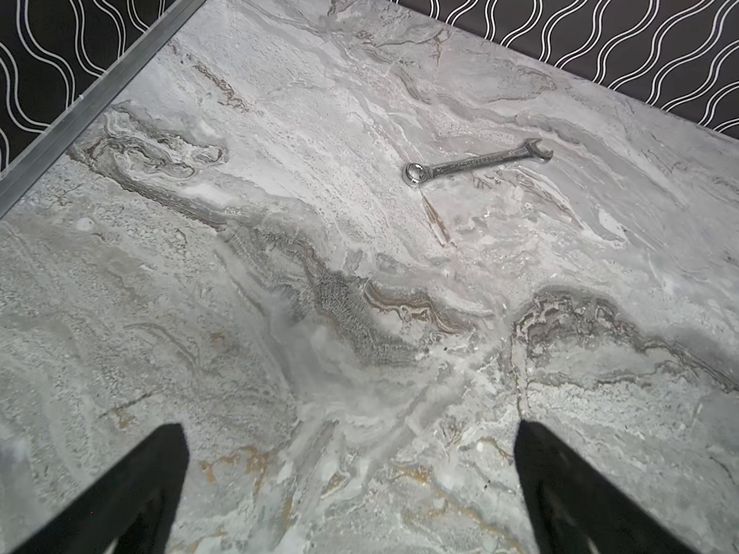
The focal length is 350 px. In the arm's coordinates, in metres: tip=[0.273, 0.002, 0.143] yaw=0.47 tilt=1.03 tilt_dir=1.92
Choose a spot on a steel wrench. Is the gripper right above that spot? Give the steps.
Steel wrench: pixel (476, 161)
Where the gripper would land: (306, 463)
Offset right in the image ≈ 0.154 m
Offset up in the image ≈ 0.242 m
Image right, in the arm's axes = (cos(yaw), sin(yaw)) = (cos(0.47), sin(0.47)) = (0.892, 0.453)
Image up, in the arm's axes = (-sin(yaw), cos(yaw)) = (-0.453, 0.892)
Move = offset right × image right + offset up × image up = 0.154 × (0.892, 0.453) + 0.242 × (-0.453, 0.892) = (0.028, 0.286) m
Target = tip + move = (0.273, 0.002) + (0.028, 0.286) = (0.301, 0.288) m
Distance to move = √(0.028² + 0.286²) = 0.287 m
Lined up (within 0.02 m)? 0.287 ≥ 0.02, so no
